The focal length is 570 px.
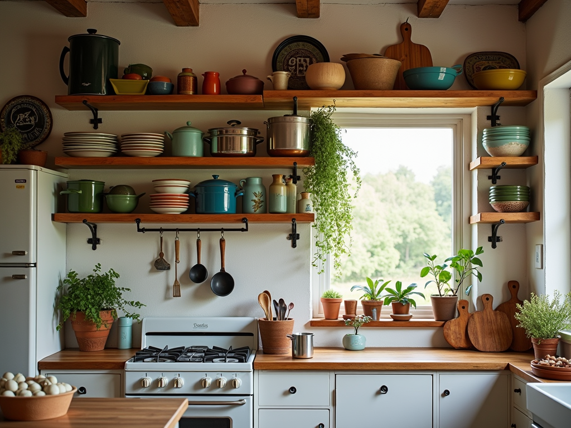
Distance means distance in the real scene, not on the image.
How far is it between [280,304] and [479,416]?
1.20 m

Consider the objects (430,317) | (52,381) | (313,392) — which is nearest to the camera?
(52,381)

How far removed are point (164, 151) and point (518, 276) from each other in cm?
224

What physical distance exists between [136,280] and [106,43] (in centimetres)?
138

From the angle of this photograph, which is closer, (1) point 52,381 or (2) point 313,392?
(1) point 52,381

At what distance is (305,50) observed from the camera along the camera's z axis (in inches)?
135

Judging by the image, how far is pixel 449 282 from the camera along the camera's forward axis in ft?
11.7

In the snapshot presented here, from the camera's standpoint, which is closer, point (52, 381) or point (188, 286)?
point (52, 381)

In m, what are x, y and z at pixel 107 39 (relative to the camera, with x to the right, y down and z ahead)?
(-1.02, -0.99, 3.25)

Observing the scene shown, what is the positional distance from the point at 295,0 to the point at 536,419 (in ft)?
7.98

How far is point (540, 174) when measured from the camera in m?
3.18

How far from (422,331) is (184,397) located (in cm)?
144

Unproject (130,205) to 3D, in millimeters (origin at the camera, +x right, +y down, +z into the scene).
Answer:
(-890, -50, 3260)

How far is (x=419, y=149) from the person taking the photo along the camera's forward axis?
11.9ft

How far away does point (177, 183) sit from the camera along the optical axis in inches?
126

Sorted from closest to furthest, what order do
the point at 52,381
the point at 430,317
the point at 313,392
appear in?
the point at 52,381
the point at 313,392
the point at 430,317

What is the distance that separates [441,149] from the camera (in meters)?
3.61

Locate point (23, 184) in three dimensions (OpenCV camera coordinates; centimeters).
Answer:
(-138, -15, 299)

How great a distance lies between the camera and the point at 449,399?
2947 millimetres

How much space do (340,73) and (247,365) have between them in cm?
167

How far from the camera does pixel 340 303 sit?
134 inches

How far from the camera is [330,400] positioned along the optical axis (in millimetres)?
2943
